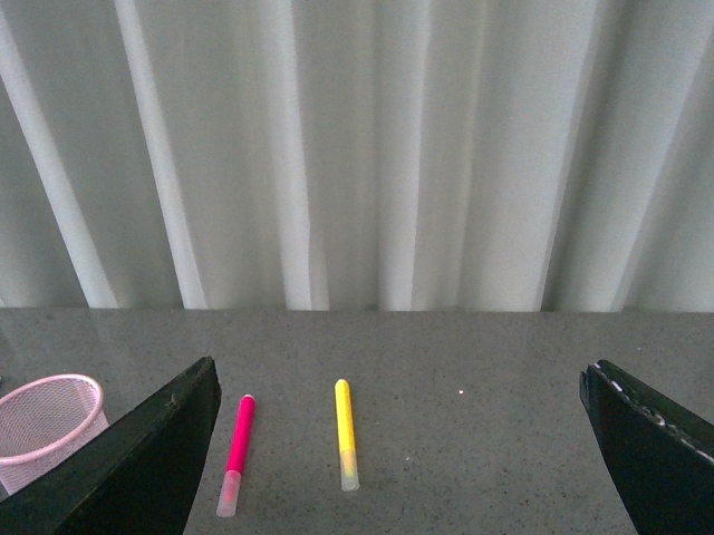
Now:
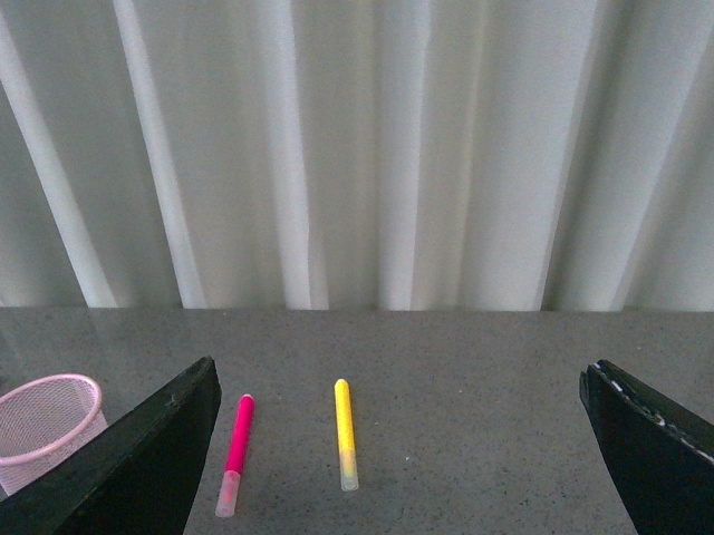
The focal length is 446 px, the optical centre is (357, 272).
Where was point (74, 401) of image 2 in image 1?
[75, 401]
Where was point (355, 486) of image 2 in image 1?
[355, 486]
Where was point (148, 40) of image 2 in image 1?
[150, 41]
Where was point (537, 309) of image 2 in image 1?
[537, 310]
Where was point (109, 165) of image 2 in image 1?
[111, 166]
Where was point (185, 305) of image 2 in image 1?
[186, 306]
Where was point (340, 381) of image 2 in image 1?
[341, 382]
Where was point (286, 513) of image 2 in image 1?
[286, 513]
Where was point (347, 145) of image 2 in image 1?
[348, 146]
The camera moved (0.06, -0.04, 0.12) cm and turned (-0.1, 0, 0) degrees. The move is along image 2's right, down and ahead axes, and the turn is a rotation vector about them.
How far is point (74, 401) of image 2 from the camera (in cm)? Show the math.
In image 1: (75, 401)
Lens distortion: small
With the camera's turn undone = (75, 401) rotated by (0.1, 0, 0) degrees = (75, 400)
Parallax in x = 75 - 74 = 1 px, too small to triangulate
Estimated depth ≈ 38.5 cm
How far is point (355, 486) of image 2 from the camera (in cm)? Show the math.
In image 1: (355, 486)
Lens distortion: small
With the camera's turn undone = (355, 486) rotated by (0.1, 0, 0) degrees = (355, 485)
Parallax in y = 485 - 486 = -1 px, too small to triangulate
Estimated depth ≈ 39.3 cm
